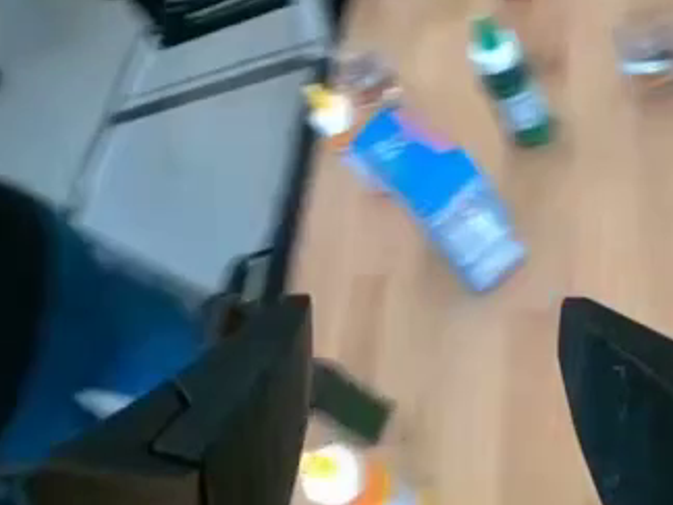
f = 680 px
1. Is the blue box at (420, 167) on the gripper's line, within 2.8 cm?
Nope
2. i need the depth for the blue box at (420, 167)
38.3 cm
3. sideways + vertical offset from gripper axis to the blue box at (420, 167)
Right by 1.2 cm and down by 5.6 cm
